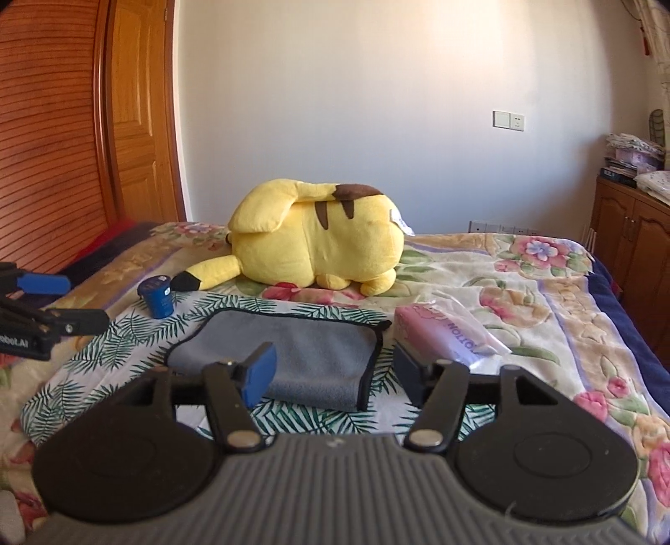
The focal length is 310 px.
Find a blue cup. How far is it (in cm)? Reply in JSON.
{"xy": [154, 290], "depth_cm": 47.6}
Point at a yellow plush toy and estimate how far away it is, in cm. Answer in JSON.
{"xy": [331, 235], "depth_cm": 60.3}
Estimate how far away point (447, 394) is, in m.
0.07
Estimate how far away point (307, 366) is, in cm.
39.0
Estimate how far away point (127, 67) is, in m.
1.06
